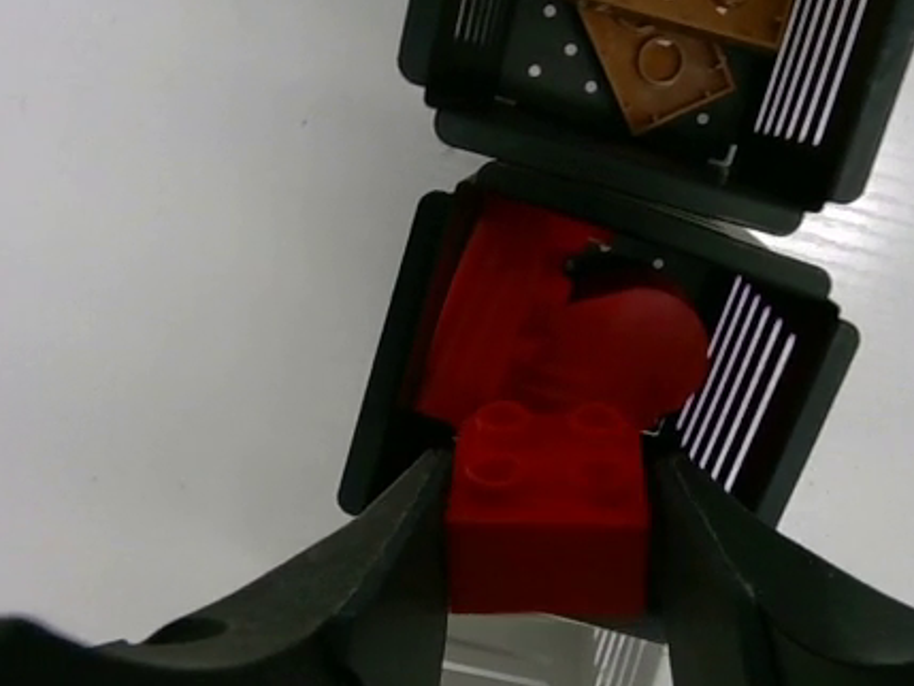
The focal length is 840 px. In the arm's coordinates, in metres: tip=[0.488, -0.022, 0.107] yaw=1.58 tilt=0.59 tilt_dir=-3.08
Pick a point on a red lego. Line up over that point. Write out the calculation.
Red lego: pixel (546, 518)
Going straight down, the gripper lands at: (553, 464)
Offset right in the image ≈ 0.000 m
Offset up in the image ≈ -0.001 m
Image right, in the arm's axes = (cos(yaw), sin(yaw)) = (cos(1.58), sin(1.58)) = (-0.009, 1.000)
Image up, in the arm's axes = (-sin(yaw), cos(yaw)) = (-1.000, -0.009)
Move = offset right × image right + offset up × image up = 0.000 × (-0.009, 1.000) + (-0.001) × (-1.000, -0.009) = (0.001, 0.000) m
Goal = tip + move = (0.488, -0.022) + (0.001, 0.000) = (0.489, -0.022) m
Distance to move = √(0.001² + 0.000²) = 0.001 m
Lined up to begin with (within 0.02 m)? 0.001 < 0.02, so yes
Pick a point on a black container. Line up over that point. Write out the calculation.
Black container: pixel (789, 145)
Going straight down, the gripper lands at: (553, 464)
Offset right in the image ≈ 0.050 m
Offset up in the image ≈ 0.054 m
Image right, in the arm's axes = (cos(yaw), sin(yaw)) = (cos(1.58), sin(1.58)) = (-0.009, 1.000)
Image up, in the arm's axes = (-sin(yaw), cos(yaw)) = (-1.000, -0.009)
Move = offset right × image right + offset up × image up = 0.050 × (-0.009, 1.000) + 0.054 × (-1.000, -0.009) = (-0.054, 0.050) m
Goal = tip + move = (0.488, -0.022) + (-0.054, 0.050) = (0.434, 0.028) m
Distance to move = √((-0.054)² + 0.050²) = 0.074 m
Lined up to begin with (within 0.02 m)? 0.074 ≥ 0.02, so no
